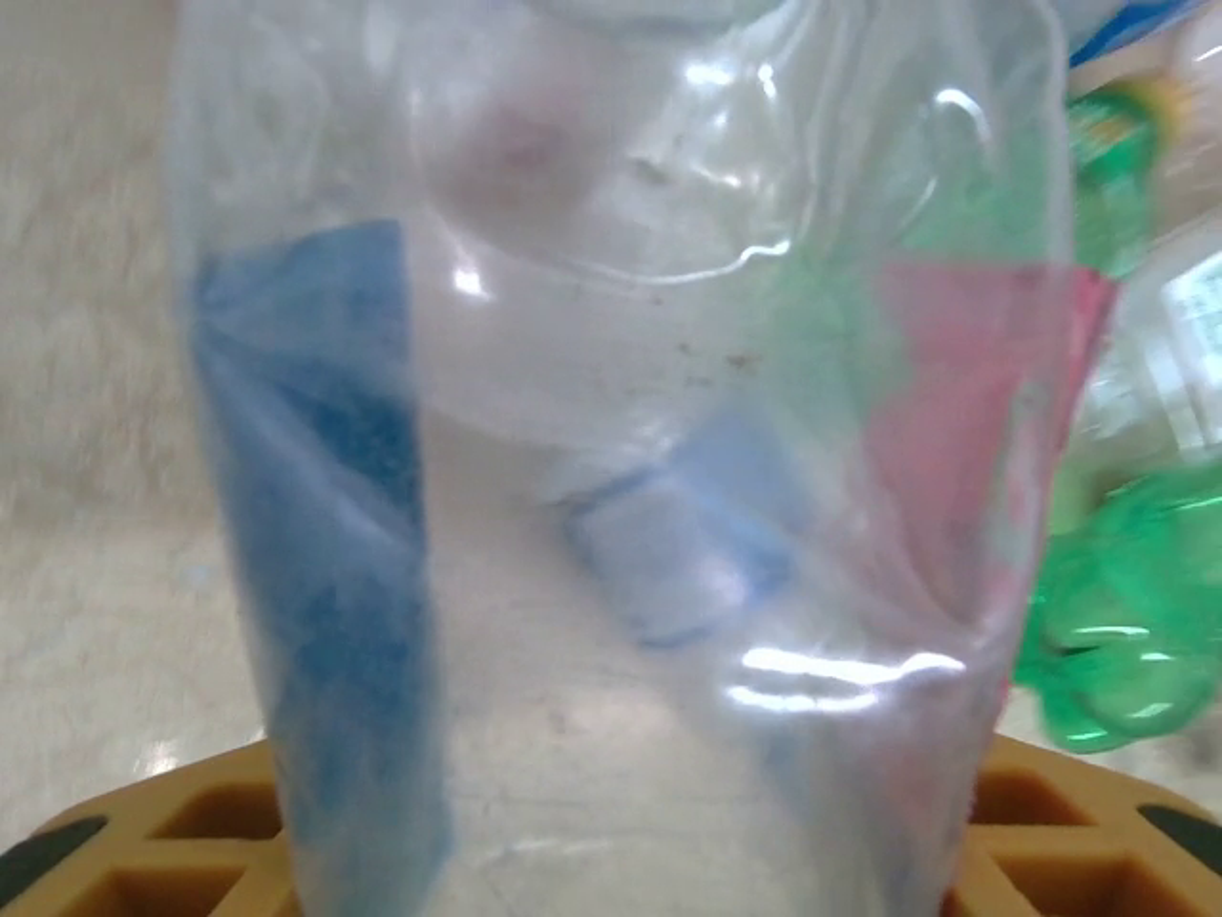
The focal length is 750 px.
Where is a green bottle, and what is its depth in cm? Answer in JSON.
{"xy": [1121, 644], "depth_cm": 20.3}
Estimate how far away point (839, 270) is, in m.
0.21
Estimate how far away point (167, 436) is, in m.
0.18
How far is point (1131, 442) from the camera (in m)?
0.24
